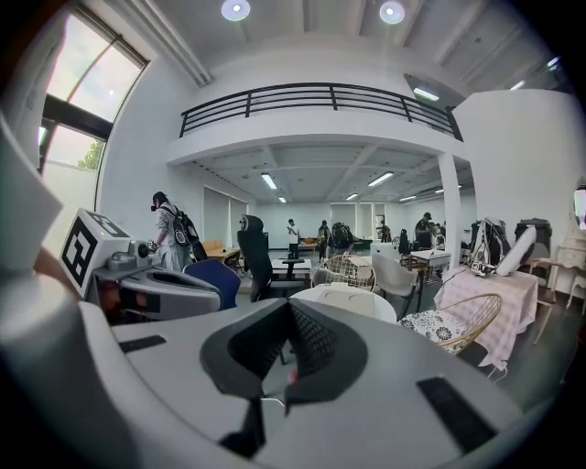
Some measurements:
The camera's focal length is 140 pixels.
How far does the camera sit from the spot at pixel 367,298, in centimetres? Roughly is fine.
about 52 centimetres
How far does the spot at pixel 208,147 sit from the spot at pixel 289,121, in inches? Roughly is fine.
about 55 inches
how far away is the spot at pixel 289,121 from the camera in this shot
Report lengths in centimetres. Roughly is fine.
about 175 centimetres
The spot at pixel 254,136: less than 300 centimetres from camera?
yes
